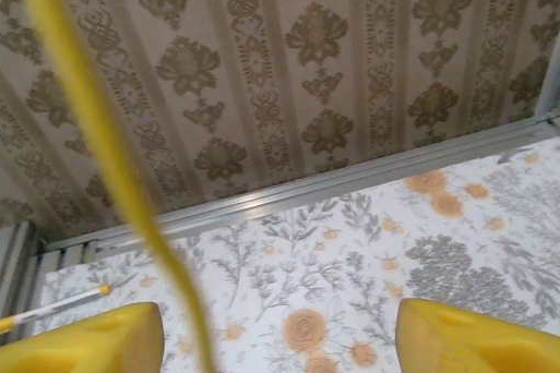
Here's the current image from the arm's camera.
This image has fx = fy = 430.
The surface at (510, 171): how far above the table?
About 0.0 cm.
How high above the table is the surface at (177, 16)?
About 21.2 cm.
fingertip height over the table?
About 29.0 cm.
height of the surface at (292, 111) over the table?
About 6.5 cm.
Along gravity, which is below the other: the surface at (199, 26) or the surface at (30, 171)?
The surface at (30, 171).
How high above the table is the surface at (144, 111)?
About 11.6 cm.
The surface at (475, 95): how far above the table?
About 1.7 cm.
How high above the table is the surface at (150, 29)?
About 20.6 cm.
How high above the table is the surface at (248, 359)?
About 0.0 cm.
